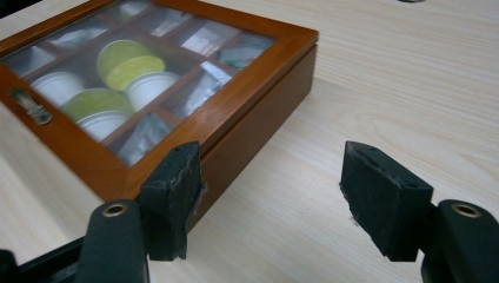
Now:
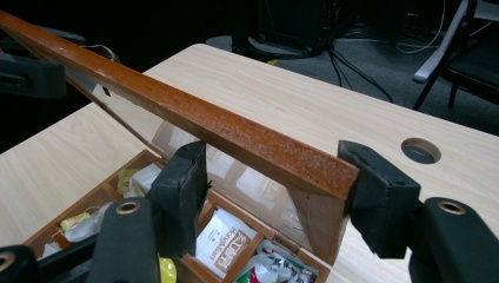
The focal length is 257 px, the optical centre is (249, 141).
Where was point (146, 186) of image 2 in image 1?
[132, 12]
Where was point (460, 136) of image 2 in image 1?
out of view
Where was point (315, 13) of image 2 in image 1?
out of view
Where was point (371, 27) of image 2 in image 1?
out of view
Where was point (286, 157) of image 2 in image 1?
moved
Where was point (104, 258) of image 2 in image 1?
on the gripper
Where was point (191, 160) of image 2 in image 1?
on the gripper
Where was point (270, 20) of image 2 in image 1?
out of view
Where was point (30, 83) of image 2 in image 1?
moved
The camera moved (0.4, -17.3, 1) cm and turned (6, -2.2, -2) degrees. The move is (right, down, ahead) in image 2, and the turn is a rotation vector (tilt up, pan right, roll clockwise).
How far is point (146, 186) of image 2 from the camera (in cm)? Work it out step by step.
Match in image 1: (132, 12)
Lens distortion: small
Corrected for the turn = (132, 12) rotated by (-6, 2.2, 2) degrees = (152, 42)
Disparity in y = 42 - 186 = -144 px
Pixels from centre = 42 - 141 = -99 px
Depth = (focal length * move down - pixels from centre * move ahead) / disparity = (257 * (-17.3) - (-99) * 1) / (-144) = (-4446.1 - (-99)) / (-144) = -4347.1 / (-144) = 30.2 cm
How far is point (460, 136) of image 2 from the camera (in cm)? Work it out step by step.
Match in image 1: out of view, so can't triangulate
Depth: about 37.1 cm
